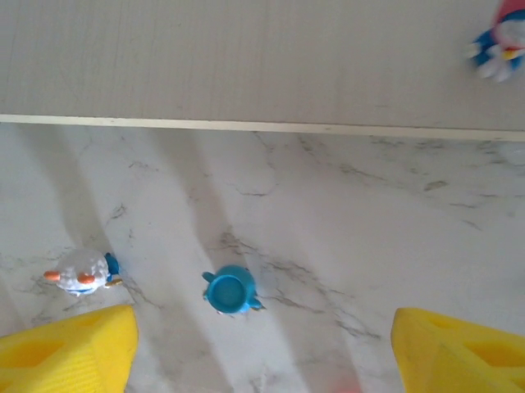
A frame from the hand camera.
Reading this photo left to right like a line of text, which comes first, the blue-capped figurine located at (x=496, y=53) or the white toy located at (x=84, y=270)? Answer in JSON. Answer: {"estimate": "the white toy"}
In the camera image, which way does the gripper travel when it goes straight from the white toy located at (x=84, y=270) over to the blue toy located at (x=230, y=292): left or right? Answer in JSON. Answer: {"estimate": "right"}
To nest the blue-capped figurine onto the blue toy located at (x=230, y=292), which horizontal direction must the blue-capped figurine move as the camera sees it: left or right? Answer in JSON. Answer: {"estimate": "left"}
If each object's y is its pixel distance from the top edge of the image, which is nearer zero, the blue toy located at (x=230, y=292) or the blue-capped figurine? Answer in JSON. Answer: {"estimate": "the blue-capped figurine"}
